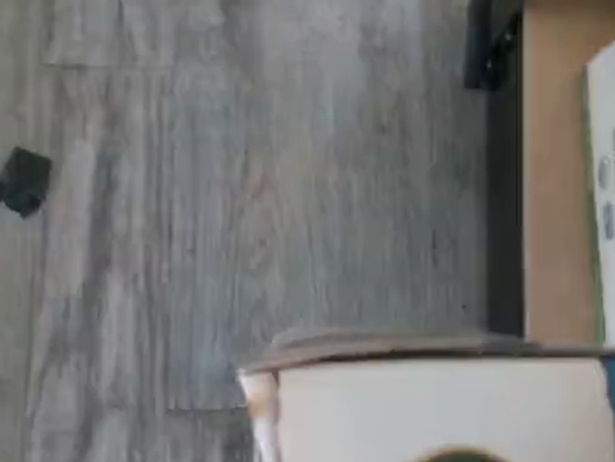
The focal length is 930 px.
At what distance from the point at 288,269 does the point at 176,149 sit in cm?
8.7

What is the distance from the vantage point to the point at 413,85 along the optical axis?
1.649 ft

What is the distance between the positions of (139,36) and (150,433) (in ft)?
0.686

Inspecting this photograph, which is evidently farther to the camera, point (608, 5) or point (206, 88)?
point (206, 88)

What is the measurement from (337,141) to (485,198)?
0.083 m

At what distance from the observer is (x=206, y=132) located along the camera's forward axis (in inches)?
19.33

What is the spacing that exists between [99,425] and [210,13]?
0.737 feet

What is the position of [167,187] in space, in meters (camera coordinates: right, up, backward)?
(-0.073, 0.023, -0.484)

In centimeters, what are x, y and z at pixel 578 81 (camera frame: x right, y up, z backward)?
(11.9, 6.6, -42.0)

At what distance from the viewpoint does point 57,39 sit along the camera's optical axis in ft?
1.631

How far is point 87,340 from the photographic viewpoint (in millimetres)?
467

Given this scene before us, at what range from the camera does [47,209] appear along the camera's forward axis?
48.0 centimetres

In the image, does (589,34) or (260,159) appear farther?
(260,159)

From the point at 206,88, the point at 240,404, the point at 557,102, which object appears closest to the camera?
the point at 557,102

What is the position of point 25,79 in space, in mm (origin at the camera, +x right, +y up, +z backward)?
(-149, 80, -492)

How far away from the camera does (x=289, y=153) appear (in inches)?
19.34

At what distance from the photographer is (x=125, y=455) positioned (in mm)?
457

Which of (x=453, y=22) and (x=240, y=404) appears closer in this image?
(x=240, y=404)

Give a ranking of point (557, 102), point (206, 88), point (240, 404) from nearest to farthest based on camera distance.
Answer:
point (557, 102), point (240, 404), point (206, 88)

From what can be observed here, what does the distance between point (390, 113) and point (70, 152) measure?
17.0 centimetres

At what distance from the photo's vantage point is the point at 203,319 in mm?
472

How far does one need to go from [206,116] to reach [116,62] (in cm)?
5.6

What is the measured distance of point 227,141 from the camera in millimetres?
491
